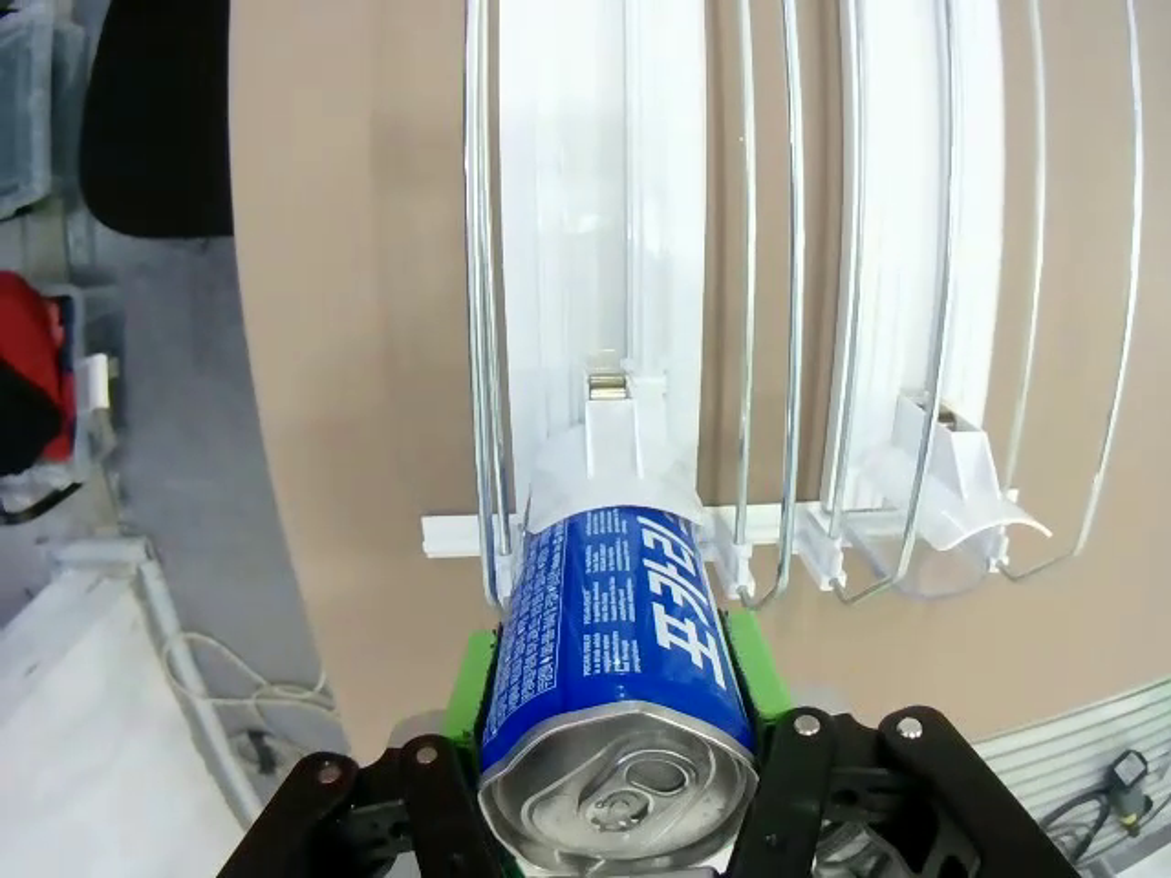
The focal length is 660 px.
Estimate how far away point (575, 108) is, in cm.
18.6
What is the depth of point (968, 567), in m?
0.268
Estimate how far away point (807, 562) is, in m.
0.239
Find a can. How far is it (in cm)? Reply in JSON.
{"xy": [615, 745], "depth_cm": 10.1}
